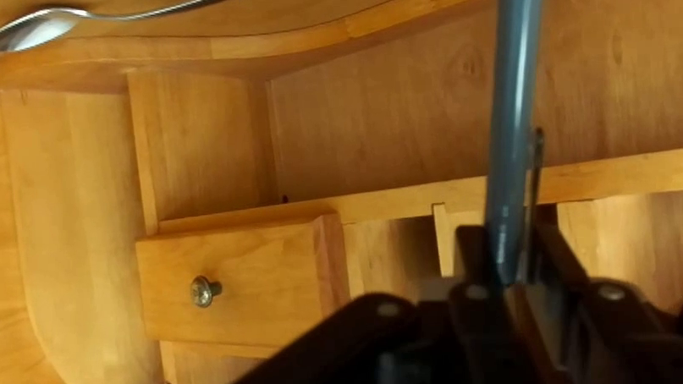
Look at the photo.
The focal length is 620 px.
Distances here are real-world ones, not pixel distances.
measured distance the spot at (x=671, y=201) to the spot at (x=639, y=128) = 5.2 centimetres
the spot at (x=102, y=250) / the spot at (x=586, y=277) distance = 55.0 centimetres
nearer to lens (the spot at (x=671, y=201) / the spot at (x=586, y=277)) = the spot at (x=586, y=277)
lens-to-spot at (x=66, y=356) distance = 58.0 centimetres
